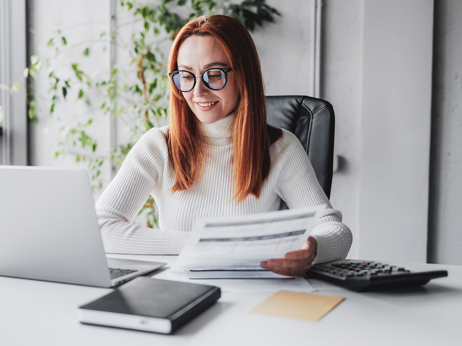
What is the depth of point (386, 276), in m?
0.875
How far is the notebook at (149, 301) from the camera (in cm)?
74.2
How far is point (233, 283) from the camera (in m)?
0.916
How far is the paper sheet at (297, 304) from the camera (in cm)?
79.8
